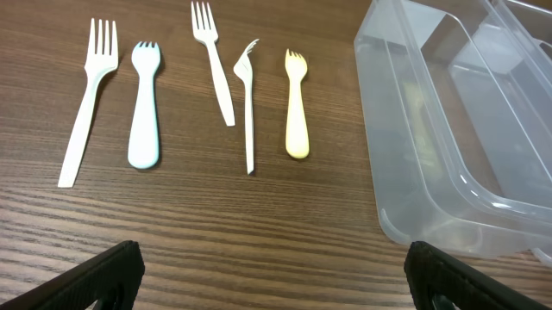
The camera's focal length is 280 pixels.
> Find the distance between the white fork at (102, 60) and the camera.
0.261m
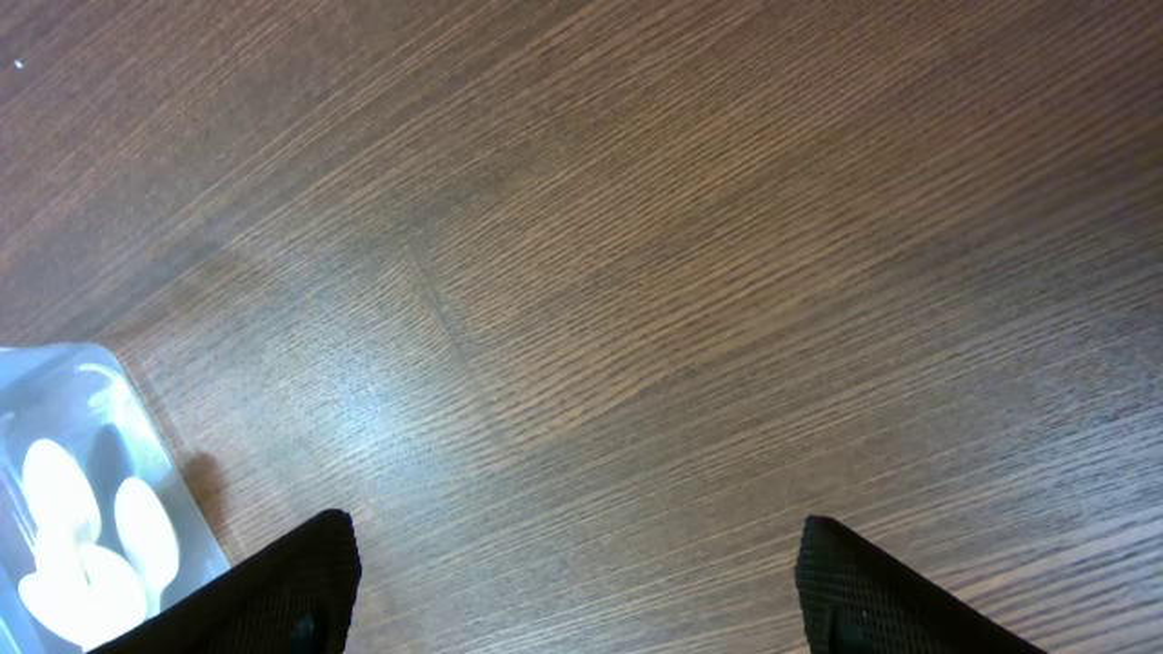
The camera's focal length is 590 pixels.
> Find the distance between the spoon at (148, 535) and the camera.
0.276m
